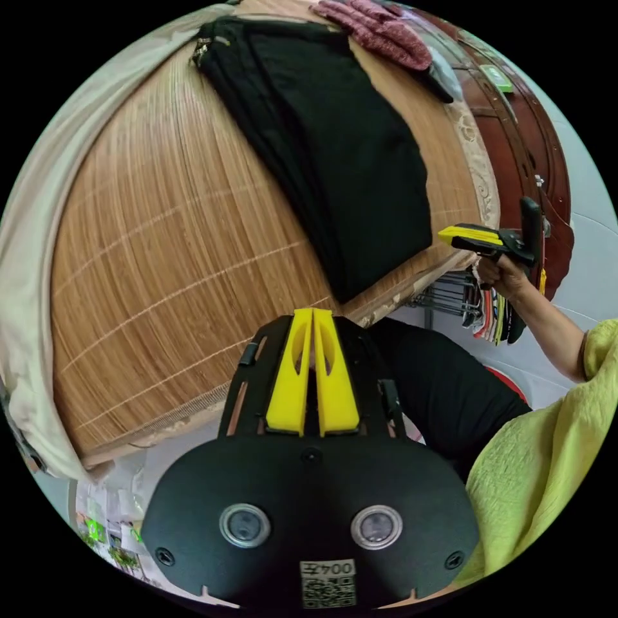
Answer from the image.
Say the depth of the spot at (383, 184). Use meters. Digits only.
0.185
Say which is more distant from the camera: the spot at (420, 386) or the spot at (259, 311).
spot at (420, 386)
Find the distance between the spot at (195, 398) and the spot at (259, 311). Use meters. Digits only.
0.110
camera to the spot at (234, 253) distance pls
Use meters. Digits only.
0.140
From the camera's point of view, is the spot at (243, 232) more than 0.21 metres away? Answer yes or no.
no
